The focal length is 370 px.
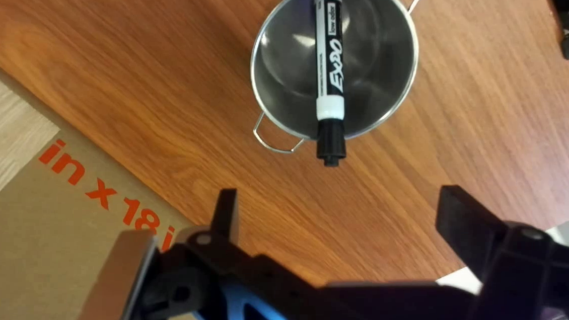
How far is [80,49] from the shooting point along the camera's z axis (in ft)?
0.892

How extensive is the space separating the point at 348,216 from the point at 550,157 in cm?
18.6

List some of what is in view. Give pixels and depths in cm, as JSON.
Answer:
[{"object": "pot", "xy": [388, 62], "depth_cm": 24.9}, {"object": "marker", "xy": [331, 67], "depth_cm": 22.7}]

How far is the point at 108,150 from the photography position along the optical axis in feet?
1.050

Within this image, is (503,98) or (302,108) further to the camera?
(503,98)

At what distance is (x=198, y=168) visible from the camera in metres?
0.334

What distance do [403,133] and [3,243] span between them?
11.87 inches

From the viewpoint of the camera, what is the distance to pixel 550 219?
373mm

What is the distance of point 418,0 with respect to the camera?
259 mm

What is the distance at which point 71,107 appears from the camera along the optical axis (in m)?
0.297

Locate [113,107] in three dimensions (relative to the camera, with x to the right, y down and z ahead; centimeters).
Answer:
(-14.0, -4.3, 29.9)

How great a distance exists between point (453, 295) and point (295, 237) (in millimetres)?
301

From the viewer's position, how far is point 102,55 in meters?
0.275

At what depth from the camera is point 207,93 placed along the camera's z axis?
0.960ft

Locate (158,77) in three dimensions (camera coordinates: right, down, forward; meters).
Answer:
(-0.098, -0.064, 0.285)

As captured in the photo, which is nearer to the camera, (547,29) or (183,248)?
(183,248)

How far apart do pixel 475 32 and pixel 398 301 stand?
251mm

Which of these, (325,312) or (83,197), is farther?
(83,197)
